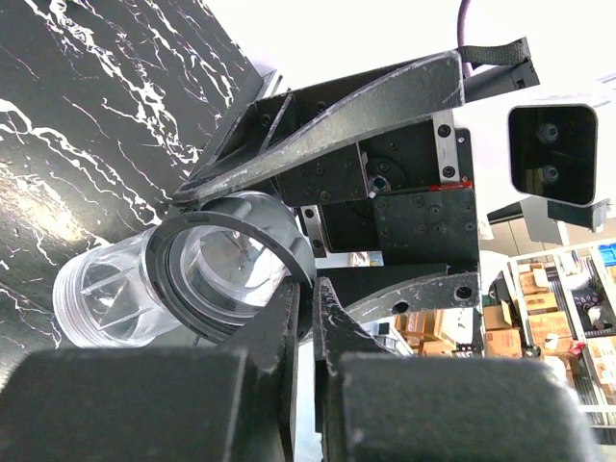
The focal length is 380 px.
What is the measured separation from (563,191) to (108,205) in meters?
0.38

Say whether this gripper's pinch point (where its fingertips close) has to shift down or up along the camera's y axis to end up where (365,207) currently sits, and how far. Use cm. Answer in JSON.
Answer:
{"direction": "up", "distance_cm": 3.4}

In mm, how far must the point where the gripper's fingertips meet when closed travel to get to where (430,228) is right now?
76

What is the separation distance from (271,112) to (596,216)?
0.15 meters

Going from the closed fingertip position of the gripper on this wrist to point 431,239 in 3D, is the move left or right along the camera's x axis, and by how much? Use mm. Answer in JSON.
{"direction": "right", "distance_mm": 64}

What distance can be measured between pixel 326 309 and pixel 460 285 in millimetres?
108

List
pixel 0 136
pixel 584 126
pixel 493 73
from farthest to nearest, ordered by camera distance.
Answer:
1. pixel 0 136
2. pixel 493 73
3. pixel 584 126

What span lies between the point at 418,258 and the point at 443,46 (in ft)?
2.00

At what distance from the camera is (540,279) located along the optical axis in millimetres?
3818

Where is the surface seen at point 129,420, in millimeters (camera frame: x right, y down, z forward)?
(-15, 15, 30)

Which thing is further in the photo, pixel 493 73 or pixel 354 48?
pixel 354 48

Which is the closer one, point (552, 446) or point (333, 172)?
point (552, 446)

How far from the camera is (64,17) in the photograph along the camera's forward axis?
38.2 cm

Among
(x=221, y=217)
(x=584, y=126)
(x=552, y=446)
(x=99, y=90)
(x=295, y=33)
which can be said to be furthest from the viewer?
(x=295, y=33)

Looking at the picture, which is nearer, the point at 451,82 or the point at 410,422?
the point at 410,422

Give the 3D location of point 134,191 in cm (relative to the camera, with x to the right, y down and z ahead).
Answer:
(-18.9, -4.7, 40.2)

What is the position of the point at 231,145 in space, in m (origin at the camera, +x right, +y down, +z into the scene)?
(-0.036, -0.041, 0.175)

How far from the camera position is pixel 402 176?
0.18 metres

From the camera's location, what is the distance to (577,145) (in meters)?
0.15

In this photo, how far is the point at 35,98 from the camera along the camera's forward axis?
1.107 feet

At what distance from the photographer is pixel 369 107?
0.488ft

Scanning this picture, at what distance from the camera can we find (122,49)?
433 mm

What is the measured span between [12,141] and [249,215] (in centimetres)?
30.4

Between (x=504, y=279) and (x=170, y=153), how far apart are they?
4285 millimetres

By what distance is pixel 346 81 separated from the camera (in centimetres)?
17.5

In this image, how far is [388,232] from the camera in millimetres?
196

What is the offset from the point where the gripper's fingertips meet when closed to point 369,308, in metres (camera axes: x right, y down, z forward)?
(0.031, 0.016, 0.031)
